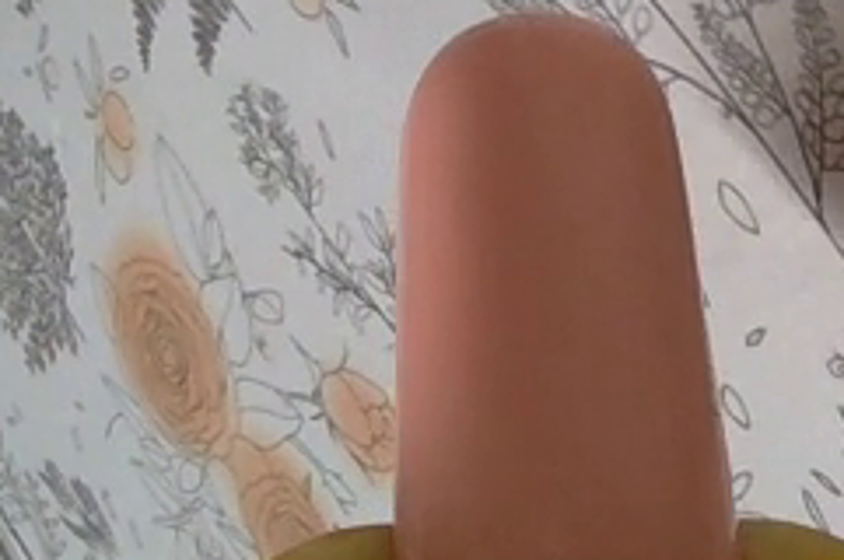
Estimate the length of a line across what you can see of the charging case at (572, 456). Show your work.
True span ~ 2.0 cm
Edge pixels: (400, 456), (726, 456)
Apparent span = 726 - 400 = 326 px
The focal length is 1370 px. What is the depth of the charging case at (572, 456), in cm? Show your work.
Depth = focal length * true span / apparent span = 1370 * 2.0 / 326 = 8.4 cm
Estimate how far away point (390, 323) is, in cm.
19.5
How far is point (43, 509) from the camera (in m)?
0.310
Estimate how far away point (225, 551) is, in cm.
24.9
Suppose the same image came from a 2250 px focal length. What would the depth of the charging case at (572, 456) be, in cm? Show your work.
Depth = focal length * true span / apparent span = 2250 * 2.0 / 326 = 13.8 cm
